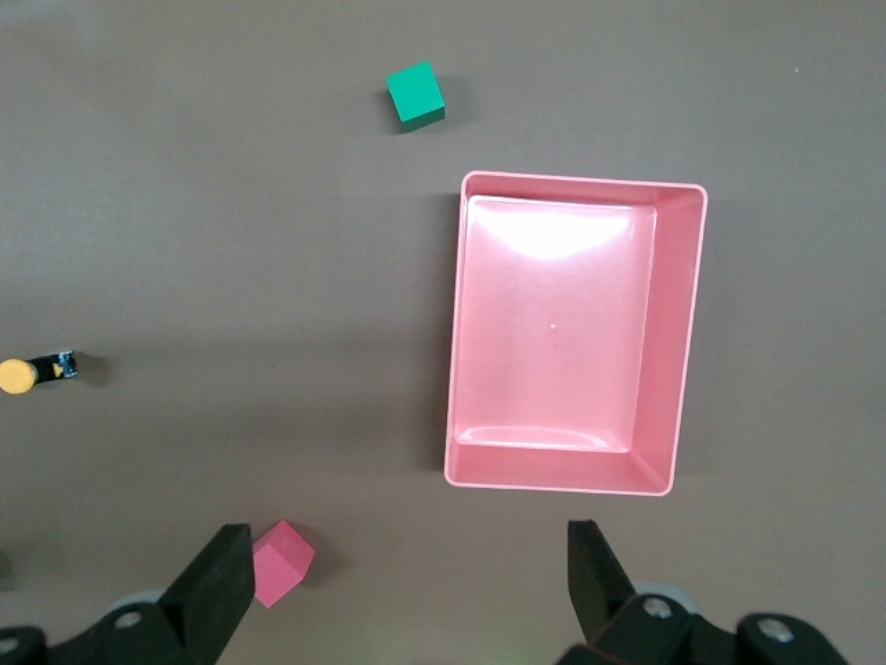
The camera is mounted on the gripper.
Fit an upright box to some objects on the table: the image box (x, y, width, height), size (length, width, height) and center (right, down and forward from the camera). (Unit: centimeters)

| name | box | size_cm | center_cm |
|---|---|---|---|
| green cube | [388, 61, 56, 71] | [5.3, 5.0, 4.9] | [-2.8, -25.4, 58.5] |
| pink plastic bin | [446, 172, 261, 323] | [33.0, 24.3, 8.6] | [13.5, 0.2, 60.0] |

